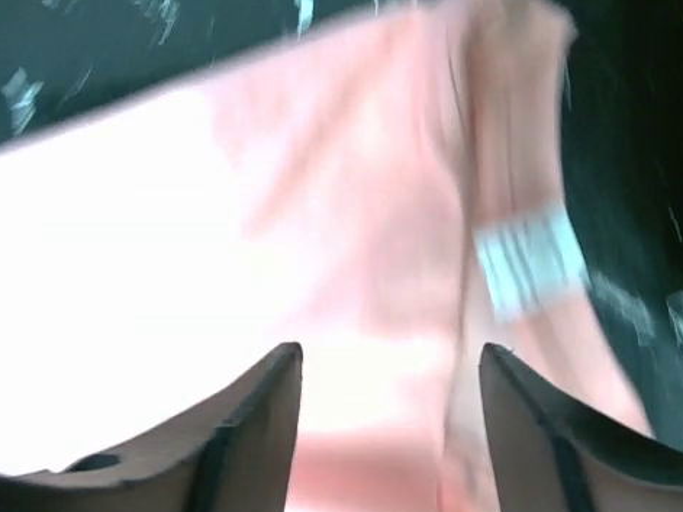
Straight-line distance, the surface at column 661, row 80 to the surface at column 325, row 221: 12.2 centimetres.
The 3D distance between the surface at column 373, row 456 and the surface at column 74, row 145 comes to 15.9 centimetres.
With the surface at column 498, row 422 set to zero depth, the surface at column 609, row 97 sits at 5.8 centimetres.
